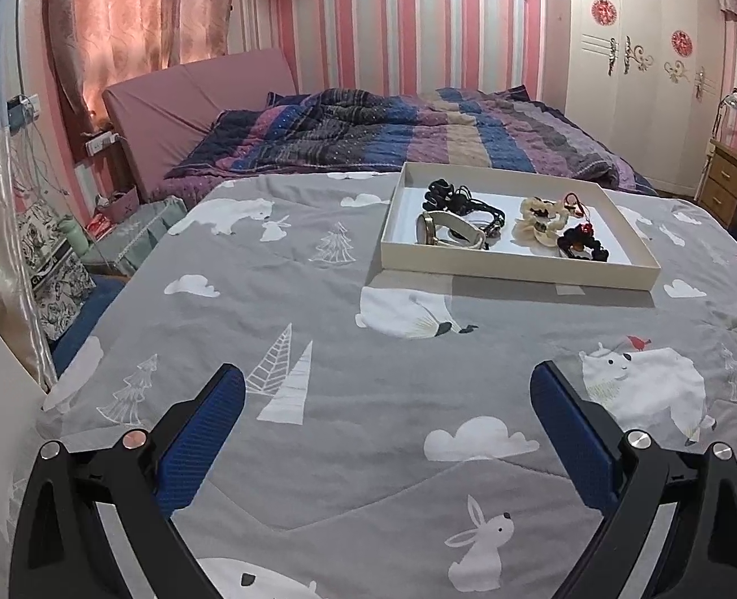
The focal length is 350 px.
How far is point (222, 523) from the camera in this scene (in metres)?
0.181

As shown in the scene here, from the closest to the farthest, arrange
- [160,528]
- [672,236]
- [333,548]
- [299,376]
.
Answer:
1. [160,528]
2. [333,548]
3. [299,376]
4. [672,236]

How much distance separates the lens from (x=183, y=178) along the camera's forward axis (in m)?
1.320

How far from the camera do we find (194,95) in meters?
1.491

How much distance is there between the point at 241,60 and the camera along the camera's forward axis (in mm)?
1887

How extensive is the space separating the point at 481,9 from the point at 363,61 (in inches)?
43.91

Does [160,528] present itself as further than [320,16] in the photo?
No

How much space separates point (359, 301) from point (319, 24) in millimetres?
3045

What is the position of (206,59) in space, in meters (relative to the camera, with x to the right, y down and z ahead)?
(-0.995, -1.395, 1.553)

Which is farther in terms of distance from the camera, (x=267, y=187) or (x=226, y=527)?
(x=267, y=187)

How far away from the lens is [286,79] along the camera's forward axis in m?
2.505

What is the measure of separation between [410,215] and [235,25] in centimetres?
250.3

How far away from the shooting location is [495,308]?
32.0 cm

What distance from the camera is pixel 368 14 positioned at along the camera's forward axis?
216.7cm

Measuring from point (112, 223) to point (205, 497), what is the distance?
4.718 ft

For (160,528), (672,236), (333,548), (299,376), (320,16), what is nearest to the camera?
(160,528)

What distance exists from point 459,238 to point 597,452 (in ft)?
1.208

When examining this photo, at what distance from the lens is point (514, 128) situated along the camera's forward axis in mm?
1530

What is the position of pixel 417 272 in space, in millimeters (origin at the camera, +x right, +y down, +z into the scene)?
(52, -28, 365)

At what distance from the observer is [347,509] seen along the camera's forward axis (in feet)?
0.634

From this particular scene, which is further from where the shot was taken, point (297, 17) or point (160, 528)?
point (297, 17)

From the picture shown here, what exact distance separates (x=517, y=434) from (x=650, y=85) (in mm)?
2926

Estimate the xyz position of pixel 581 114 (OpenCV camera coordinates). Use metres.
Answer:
(1.535, -1.308, 1.918)
